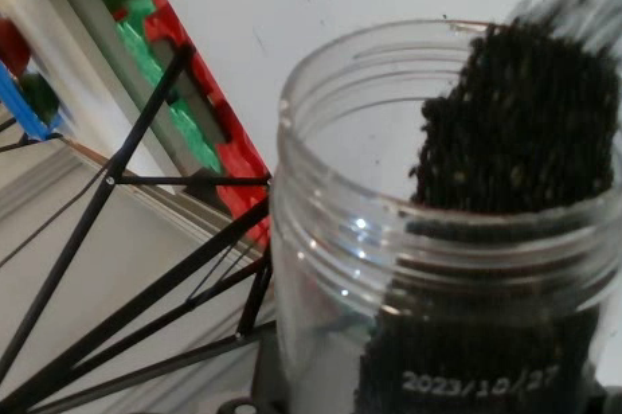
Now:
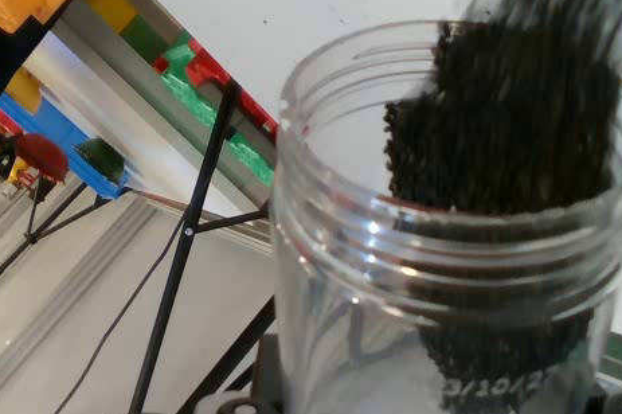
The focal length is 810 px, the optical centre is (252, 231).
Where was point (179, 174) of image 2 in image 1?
[113, 128]
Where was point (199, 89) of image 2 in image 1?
[152, 45]
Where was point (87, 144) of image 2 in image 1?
[26, 78]
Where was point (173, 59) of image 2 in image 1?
[133, 10]
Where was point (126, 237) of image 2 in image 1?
[44, 183]
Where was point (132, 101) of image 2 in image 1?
[82, 42]
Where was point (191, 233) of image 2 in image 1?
[112, 182]
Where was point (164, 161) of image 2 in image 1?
[101, 112]
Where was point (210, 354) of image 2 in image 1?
[102, 313]
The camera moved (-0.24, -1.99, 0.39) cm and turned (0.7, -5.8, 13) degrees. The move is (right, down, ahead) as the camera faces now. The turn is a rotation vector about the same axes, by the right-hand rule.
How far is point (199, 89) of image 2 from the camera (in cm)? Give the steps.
Match in image 1: (152, 45)
Lens distortion: small
Without the rotation = (152, 45) rotated by (-0.7, 5.8, -13) degrees = (196, 75)
Shift in y = 75 - 89 = -14 px
Pixels from centre = 75 - 231 = -156 px
Depth = (focal length * move down - pixels from centre * move ahead) / shift = (810 * (-1.99) - (-156) * 0.39) / (-14) = (-1611.9 - (-60.84)) / (-14) = -1551.06 / (-14) = 110.8 cm
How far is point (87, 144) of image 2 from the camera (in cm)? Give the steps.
Match in image 1: (26, 78)
Lens distortion: small
Without the rotation = (26, 78) rotated by (-0.7, 5.8, -13) degrees = (85, 136)
Shift in y = 136 - 144 = -8 px, too small to triangulate
Depth by eye ≈ 197.3 cm
